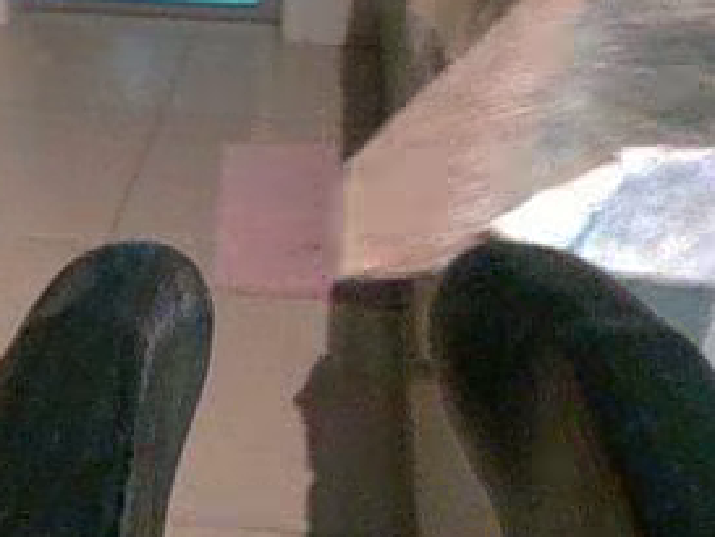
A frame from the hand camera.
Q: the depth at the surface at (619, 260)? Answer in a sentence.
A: The range from the camera to the surface at (619, 260) is 44.3 cm.
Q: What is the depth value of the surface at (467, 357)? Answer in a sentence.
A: The depth of the surface at (467, 357) is 9.9 cm.
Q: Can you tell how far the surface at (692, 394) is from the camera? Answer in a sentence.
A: From where the picture was taken, the surface at (692, 394) is about 7.5 cm away.
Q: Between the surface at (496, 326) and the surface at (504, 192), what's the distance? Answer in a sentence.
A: The surface at (496, 326) and the surface at (504, 192) sit about 30.6 cm from each other.
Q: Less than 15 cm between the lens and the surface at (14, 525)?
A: yes
